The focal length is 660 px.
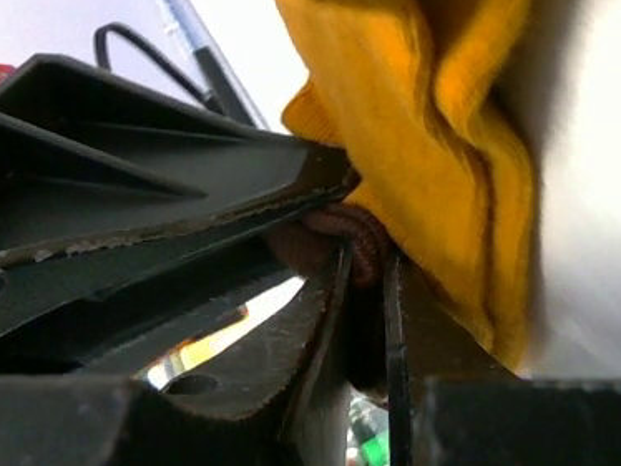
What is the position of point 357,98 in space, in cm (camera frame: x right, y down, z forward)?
(0.9, -2.5, 11.8)

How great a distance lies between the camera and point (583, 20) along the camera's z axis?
2.30 inches

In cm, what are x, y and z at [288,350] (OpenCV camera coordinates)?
(-0.3, 1.6, 8.9)

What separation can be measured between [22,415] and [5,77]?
142mm

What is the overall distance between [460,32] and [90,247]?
86 mm

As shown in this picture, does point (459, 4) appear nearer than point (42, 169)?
Yes

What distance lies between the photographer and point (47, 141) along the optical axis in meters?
0.147

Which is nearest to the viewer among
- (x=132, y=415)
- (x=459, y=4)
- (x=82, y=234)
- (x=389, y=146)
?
(x=132, y=415)

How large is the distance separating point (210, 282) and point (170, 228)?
0.079 ft

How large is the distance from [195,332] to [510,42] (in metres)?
0.108

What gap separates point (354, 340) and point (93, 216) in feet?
0.201

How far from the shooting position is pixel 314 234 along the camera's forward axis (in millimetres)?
149

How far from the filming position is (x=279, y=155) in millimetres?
154

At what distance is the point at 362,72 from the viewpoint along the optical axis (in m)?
0.109

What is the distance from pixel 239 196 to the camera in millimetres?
146

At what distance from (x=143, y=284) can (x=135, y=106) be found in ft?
0.142

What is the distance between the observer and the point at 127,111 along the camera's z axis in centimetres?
16.3

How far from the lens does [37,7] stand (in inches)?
22.41

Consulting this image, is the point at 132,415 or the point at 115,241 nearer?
the point at 132,415

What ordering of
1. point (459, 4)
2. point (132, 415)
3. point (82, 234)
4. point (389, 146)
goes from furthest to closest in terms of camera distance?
point (82, 234)
point (389, 146)
point (459, 4)
point (132, 415)

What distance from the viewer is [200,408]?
6.6 centimetres

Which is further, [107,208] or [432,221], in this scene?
[107,208]

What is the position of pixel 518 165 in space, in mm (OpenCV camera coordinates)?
(28, -9, 84)
